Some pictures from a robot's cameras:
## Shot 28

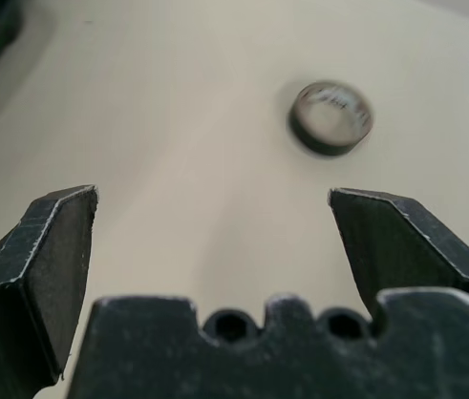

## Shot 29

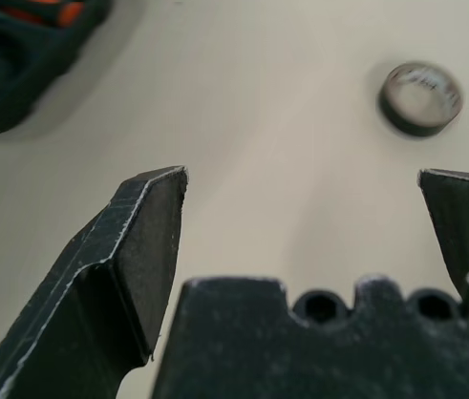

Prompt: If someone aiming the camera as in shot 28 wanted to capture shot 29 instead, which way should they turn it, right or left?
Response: left

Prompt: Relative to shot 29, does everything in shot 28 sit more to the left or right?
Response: left

